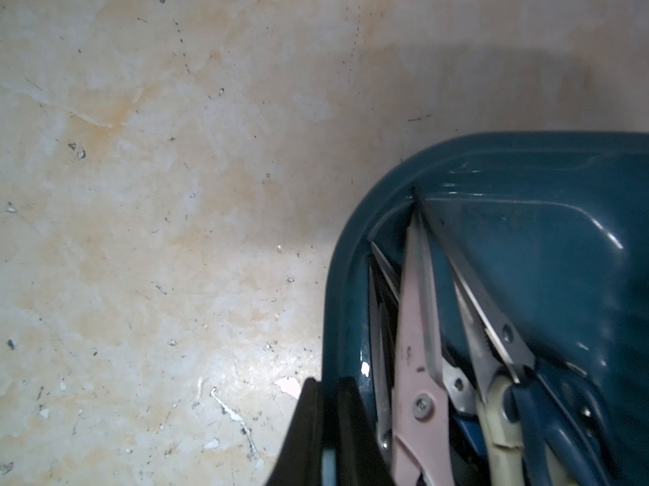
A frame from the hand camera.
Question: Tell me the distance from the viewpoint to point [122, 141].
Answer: The depth is 14.6 centimeters.

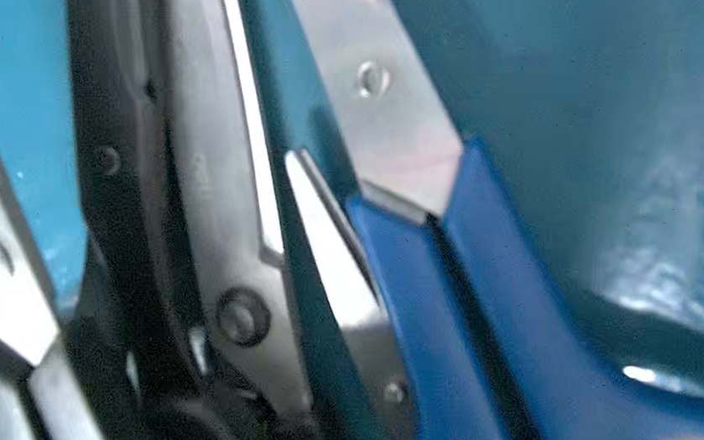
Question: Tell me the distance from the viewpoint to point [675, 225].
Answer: The depth is 8.8 centimeters.

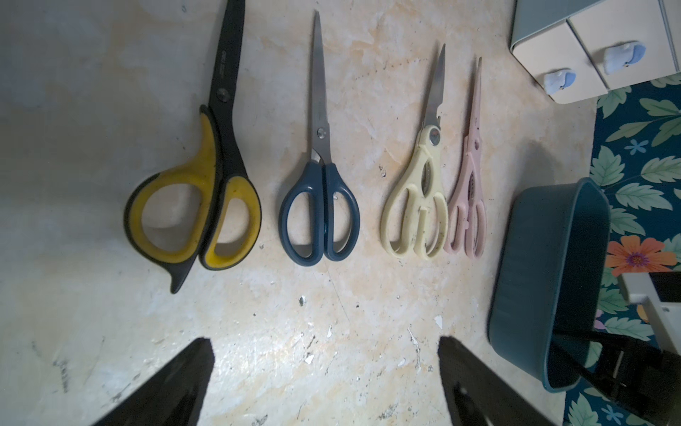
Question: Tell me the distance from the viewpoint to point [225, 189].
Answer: The depth is 13.9 centimeters.

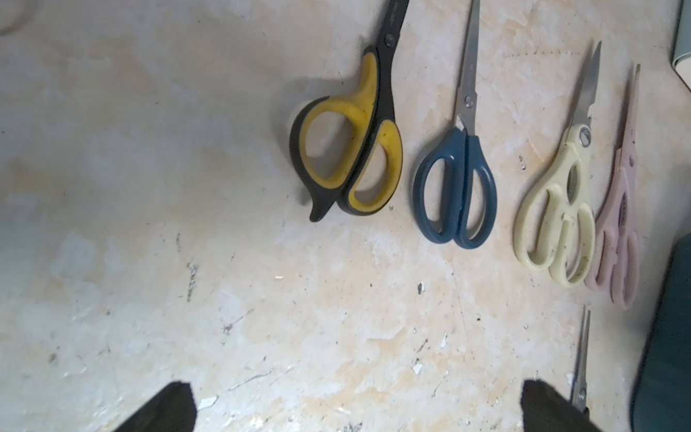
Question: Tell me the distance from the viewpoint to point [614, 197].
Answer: The depth is 29.0 centimeters.

